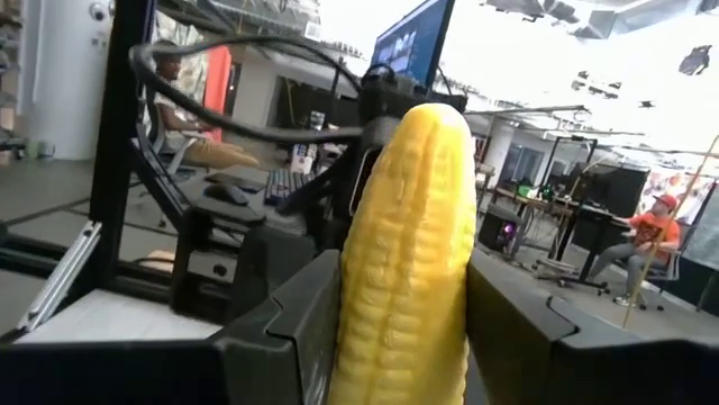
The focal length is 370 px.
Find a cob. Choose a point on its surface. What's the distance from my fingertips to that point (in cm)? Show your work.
Where the fingertips would meet: pixel (399, 267), depth ≈ 10.9 cm
Cob: pixel (406, 259), depth ≈ 8.9 cm
Forward = object depth - fingertip depth = 8.9 - 10.9 = -2.0 cm
Right of the fingertips ≈ 0.0 cm
Down from the fingertips ≈ -0.5 cm
Straight-line distance = √(forward² + right² + down²) = √((-2.0)² + 0.0² + (-0.5)²) = 2.1 cm
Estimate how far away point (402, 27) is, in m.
1.033
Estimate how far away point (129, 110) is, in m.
0.499
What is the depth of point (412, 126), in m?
0.097
